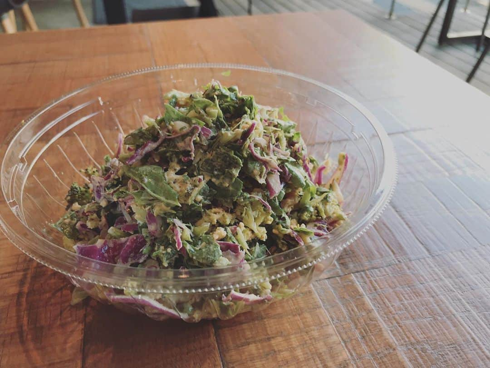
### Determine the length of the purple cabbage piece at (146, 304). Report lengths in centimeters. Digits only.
4

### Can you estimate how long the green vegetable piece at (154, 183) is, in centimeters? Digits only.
3

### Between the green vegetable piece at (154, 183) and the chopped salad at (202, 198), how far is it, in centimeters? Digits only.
2

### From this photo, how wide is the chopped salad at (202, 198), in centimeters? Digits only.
14

